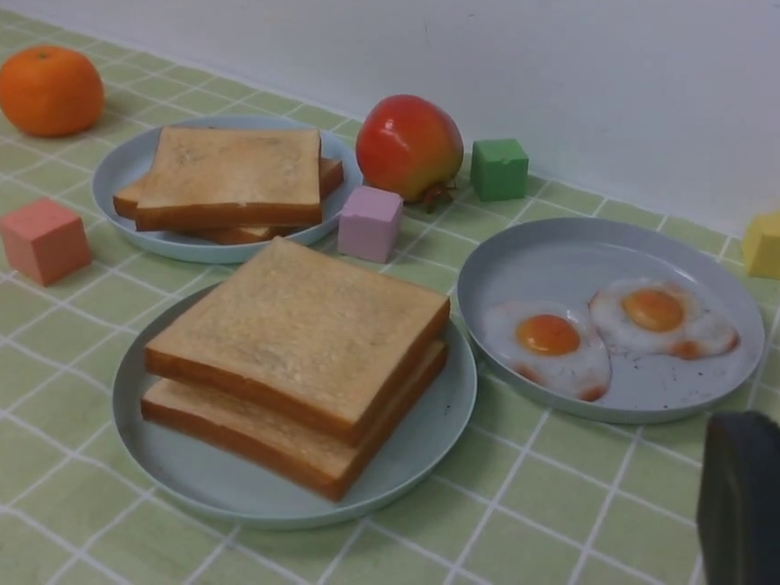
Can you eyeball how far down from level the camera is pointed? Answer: 38°.
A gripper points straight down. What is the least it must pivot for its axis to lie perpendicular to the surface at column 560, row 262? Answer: 3°.
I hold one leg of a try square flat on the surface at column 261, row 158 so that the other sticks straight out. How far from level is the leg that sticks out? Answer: 89°.
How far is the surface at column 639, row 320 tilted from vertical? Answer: 81°.
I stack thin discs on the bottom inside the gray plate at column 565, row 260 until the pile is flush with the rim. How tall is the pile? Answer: 15 millimeters.
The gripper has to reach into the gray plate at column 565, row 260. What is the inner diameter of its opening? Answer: 173 millimeters.
